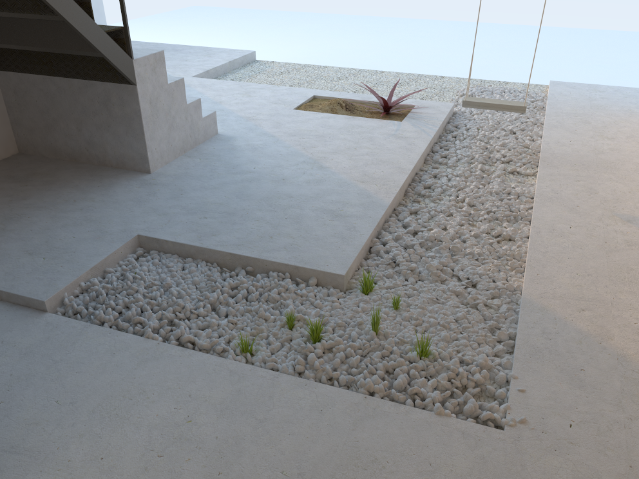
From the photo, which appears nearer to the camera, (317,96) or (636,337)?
(636,337)

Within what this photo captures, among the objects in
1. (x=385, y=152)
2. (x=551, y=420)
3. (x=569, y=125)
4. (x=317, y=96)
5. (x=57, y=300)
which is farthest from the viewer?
(x=317, y=96)

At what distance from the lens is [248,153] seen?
429 cm

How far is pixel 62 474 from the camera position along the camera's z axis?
1.78m

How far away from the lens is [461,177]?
4165 mm

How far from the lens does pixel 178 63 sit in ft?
23.1

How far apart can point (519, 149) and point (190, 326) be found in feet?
10.6

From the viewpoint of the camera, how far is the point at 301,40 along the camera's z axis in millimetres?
12937

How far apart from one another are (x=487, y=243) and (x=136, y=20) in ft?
47.3

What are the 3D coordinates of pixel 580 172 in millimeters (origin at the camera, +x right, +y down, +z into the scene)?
(1886, -482, 4174)

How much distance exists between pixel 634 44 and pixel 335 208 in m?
12.3

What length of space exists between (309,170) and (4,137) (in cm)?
220

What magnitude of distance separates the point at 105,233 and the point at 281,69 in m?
4.71

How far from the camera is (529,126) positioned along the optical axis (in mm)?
5243

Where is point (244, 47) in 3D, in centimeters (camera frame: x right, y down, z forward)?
(-155, -395, 1216)

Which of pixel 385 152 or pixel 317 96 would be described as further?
pixel 317 96

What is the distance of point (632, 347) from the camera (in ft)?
7.83

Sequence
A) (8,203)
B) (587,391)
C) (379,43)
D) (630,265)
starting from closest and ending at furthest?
(587,391), (630,265), (8,203), (379,43)

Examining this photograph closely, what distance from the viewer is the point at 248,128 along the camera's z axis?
4820 millimetres

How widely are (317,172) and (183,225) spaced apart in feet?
3.67

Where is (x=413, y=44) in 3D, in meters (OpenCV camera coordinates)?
(2.00, -4.13, 12.56)

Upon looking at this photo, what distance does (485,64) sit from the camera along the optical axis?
10832mm
